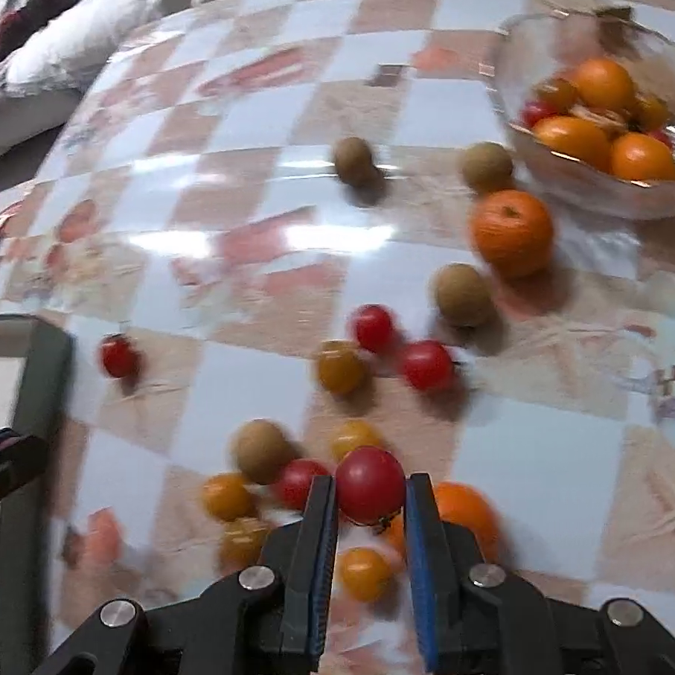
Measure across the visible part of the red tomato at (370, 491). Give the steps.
True size: about 2.1 cm
Edge pixels: (370, 446), (370, 525)
Size in the image = 525 - 446 = 79 px
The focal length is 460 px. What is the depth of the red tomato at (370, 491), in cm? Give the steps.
Distance from the camera = focal length * true size / size in the image = 460 * 2.1 / 79 = 12.2 cm
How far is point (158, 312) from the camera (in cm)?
24.1
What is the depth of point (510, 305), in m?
0.187
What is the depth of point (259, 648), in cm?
6.1
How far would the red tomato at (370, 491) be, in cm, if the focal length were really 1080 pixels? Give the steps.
Distance from the camera = focal length * true size / size in the image = 1080 * 2.1 / 79 = 28.7 cm
